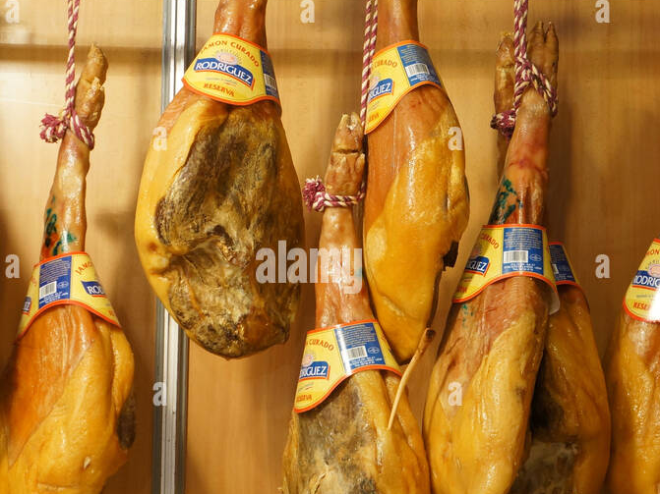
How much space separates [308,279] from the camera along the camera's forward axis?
8.60 feet

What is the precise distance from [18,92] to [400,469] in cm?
145

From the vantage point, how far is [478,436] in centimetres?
222

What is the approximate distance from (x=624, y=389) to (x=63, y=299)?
1.29 meters

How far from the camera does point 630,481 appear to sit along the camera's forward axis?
2434mm

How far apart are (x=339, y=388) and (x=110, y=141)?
1.00 m

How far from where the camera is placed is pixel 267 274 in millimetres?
2434

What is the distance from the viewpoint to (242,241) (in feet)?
7.84

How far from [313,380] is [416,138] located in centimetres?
57

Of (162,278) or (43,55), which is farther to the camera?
(43,55)

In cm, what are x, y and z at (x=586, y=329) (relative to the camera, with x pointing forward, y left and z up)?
(249, -58, -19)

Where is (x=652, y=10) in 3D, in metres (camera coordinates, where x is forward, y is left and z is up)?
(2.91, -0.84, 0.61)

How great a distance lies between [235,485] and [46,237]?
2.56 ft

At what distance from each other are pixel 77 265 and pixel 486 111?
43.8 inches

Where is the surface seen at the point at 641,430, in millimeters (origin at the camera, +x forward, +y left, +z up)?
(2429, -689, -407)

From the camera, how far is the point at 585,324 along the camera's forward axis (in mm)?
2500

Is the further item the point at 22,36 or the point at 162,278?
the point at 22,36

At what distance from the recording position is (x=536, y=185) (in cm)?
250

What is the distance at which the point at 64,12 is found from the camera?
2938 millimetres

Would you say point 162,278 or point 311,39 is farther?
point 311,39

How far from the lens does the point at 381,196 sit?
2.40 m
